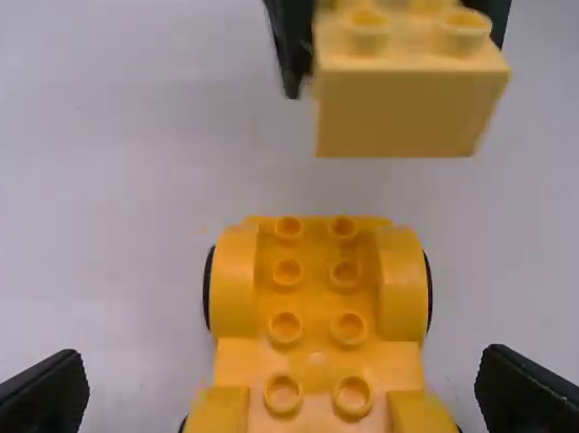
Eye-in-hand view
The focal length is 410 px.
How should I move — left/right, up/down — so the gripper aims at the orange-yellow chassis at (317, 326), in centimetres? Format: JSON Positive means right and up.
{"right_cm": 0.9, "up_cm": 0.0}

